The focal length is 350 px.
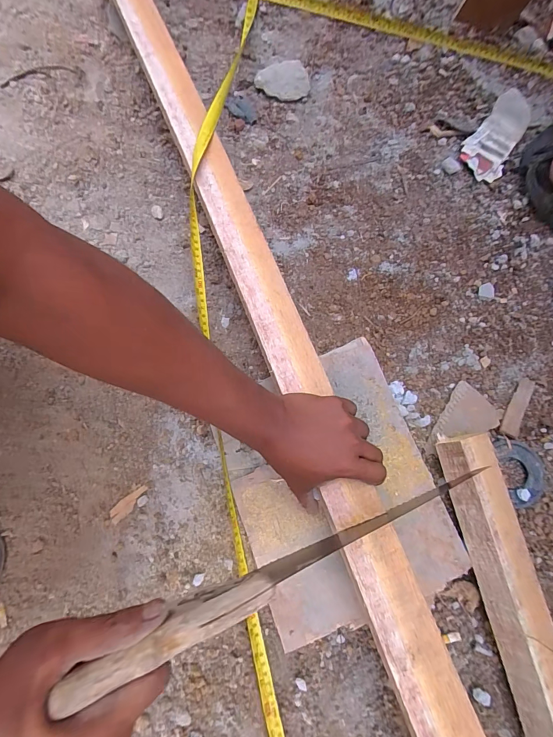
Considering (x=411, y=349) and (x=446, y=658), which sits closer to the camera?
(x=446, y=658)

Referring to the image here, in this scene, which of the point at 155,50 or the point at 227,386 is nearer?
the point at 227,386

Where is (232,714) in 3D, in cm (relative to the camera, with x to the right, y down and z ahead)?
(-4.9, 39.0, 38.8)

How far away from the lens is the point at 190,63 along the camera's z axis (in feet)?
2.11

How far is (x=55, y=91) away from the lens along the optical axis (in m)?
0.64

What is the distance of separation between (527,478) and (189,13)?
39.50 inches

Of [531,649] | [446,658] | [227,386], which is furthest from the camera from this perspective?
[531,649]

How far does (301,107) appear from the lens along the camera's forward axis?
61.5 cm

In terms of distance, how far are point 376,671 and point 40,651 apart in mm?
375

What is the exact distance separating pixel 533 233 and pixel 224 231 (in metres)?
0.48

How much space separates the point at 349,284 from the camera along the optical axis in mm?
525

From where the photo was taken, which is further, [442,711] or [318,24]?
[318,24]

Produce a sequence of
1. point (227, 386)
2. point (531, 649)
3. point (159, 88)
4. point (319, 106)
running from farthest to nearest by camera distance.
point (319, 106), point (159, 88), point (531, 649), point (227, 386)

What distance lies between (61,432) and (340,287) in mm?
447

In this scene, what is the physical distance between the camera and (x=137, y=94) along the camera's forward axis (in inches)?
24.98

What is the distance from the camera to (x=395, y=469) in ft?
1.45

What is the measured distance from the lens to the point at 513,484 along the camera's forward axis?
0.45 m

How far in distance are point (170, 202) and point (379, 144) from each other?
371 mm

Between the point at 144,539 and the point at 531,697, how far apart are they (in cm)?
46.1

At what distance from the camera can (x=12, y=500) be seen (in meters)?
0.45

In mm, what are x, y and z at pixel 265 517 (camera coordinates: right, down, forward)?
(-13, 184, 427)

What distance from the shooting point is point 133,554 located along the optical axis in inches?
16.92

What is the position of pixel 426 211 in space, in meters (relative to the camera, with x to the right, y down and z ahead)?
(0.242, -0.253, 0.557)
